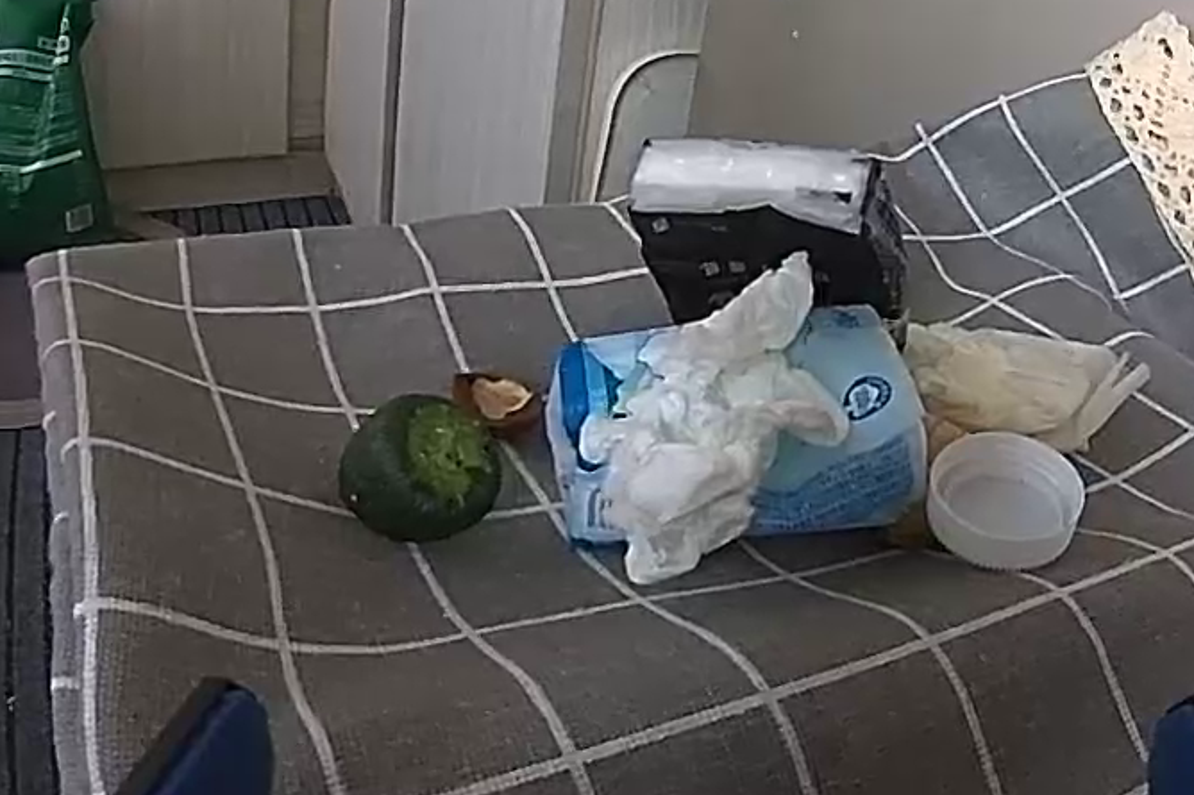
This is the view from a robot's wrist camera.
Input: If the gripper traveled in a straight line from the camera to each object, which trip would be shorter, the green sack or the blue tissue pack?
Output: the blue tissue pack
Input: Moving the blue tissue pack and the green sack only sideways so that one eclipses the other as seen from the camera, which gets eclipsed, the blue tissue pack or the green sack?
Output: the green sack
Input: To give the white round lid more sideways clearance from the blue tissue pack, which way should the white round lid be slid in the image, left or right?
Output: right
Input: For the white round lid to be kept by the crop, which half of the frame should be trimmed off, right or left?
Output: left
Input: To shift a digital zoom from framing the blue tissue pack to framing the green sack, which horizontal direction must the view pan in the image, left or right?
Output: left
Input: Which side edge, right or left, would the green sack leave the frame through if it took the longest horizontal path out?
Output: right
